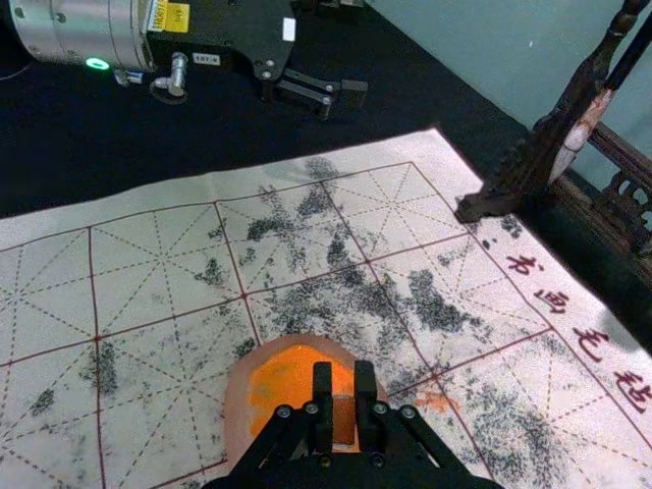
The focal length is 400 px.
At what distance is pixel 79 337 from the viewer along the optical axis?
0.258m

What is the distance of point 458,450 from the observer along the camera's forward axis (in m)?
0.227

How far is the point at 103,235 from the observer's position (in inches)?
12.22

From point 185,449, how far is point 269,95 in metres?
0.225

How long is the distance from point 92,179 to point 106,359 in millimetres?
176

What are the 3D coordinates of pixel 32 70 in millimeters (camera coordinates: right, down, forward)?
(-330, -197, 450)

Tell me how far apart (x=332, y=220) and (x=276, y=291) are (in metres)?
0.084

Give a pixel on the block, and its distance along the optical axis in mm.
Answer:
[345, 420], 145 mm

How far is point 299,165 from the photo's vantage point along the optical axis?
0.382m

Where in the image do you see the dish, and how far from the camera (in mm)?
(236, 409), 224 mm

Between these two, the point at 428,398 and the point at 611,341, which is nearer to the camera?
the point at 428,398

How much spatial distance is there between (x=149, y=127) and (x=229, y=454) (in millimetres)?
323

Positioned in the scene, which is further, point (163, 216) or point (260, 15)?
point (163, 216)

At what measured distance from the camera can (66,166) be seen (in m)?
0.357

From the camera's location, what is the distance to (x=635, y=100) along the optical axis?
1.129 feet

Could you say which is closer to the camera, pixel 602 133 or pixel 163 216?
pixel 602 133

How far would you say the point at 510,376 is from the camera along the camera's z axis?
25.7 cm

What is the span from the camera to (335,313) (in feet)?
0.926

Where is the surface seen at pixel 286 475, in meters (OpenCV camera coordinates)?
(-0.009, 0.056, 0.097)
